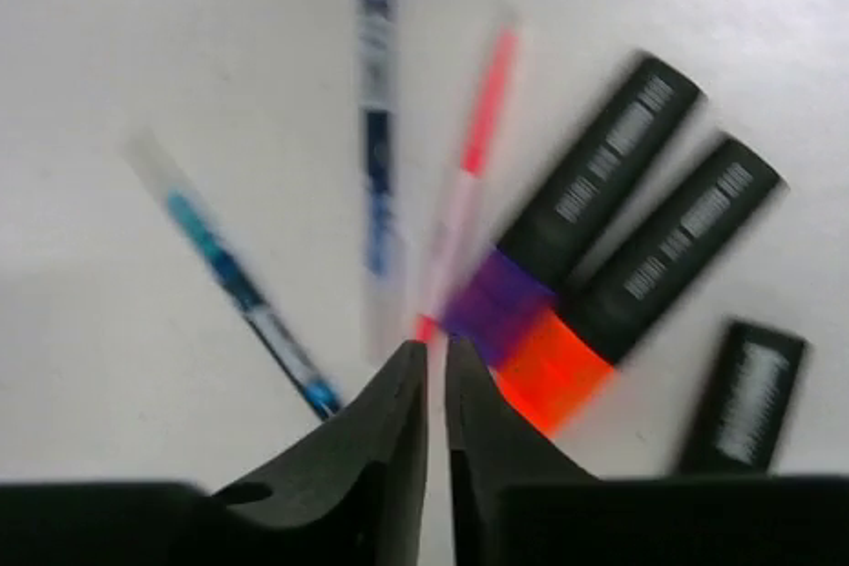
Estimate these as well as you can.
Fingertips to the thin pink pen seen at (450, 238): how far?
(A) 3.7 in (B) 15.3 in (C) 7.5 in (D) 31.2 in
(A) 3.7 in
